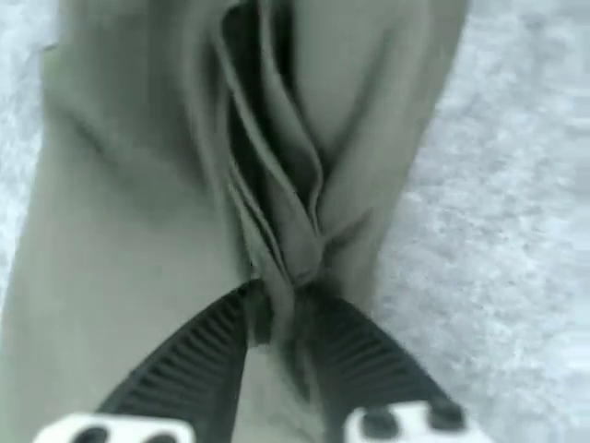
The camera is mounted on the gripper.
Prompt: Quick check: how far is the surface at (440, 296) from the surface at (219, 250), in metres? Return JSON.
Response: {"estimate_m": 0.077}

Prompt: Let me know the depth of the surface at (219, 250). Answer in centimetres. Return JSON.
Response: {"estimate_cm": 13.5}

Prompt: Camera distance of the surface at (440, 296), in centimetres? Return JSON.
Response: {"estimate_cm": 14.5}

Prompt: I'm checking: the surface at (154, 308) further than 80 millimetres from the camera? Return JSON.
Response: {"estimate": true}

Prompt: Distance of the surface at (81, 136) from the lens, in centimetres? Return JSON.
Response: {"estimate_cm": 13.3}

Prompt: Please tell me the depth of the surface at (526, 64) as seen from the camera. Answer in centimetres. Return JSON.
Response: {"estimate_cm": 12.4}

